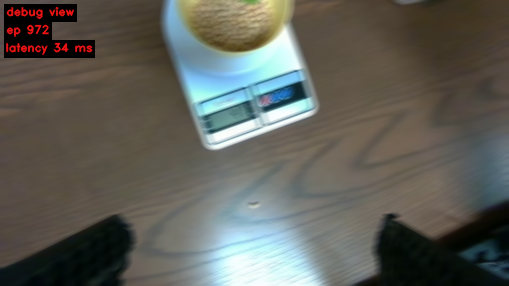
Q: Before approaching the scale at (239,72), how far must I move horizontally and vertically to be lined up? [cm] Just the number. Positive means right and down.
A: (-2.1, -1.1)
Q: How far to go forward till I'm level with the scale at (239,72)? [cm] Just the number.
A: 24.9
